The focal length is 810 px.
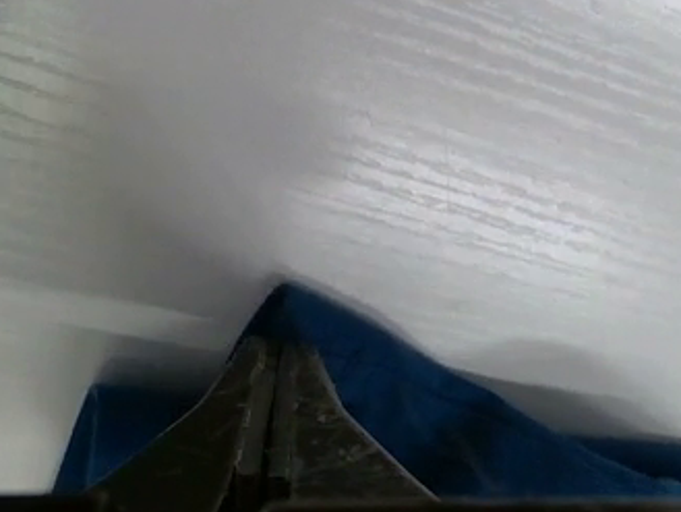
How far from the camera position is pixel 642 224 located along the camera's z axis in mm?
161

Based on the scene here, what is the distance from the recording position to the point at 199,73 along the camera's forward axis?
0.129m

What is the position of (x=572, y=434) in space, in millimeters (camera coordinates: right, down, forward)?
(54, 42, 191)

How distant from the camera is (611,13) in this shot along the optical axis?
0.444 feet

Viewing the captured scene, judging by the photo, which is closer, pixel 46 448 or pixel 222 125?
pixel 222 125

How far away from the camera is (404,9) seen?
12.9 cm

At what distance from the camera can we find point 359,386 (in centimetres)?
16.7

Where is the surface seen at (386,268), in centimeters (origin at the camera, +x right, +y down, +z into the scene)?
(0.9, 0.2, 15.6)

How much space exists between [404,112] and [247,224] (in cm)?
3.4

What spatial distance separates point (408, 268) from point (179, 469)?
0.081m

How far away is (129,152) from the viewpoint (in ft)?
0.440

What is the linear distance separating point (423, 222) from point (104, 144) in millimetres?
59

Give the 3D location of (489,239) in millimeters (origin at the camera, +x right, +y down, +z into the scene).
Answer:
(28, -3, 156)

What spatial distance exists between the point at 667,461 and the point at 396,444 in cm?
7.2

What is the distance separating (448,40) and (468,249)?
0.138 feet

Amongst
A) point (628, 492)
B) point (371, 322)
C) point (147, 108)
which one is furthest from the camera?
point (628, 492)

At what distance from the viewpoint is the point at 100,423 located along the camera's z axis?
0.514 feet

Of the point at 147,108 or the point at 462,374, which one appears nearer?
the point at 147,108

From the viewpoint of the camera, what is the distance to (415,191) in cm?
14.8

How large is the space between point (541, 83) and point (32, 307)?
0.100 m

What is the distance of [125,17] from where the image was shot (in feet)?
0.401

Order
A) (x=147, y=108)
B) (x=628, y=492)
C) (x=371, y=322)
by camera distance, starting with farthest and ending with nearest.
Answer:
(x=628, y=492) → (x=371, y=322) → (x=147, y=108)
